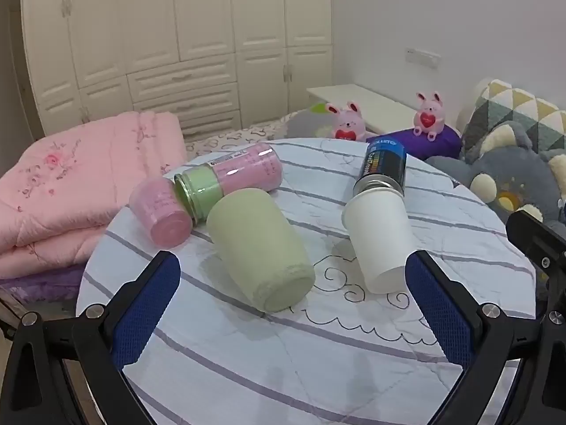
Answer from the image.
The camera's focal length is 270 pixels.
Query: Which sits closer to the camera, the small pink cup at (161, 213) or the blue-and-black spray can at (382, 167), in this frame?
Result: The small pink cup.
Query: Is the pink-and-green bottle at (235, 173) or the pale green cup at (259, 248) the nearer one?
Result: The pale green cup.
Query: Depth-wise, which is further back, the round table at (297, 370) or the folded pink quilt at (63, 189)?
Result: The folded pink quilt.
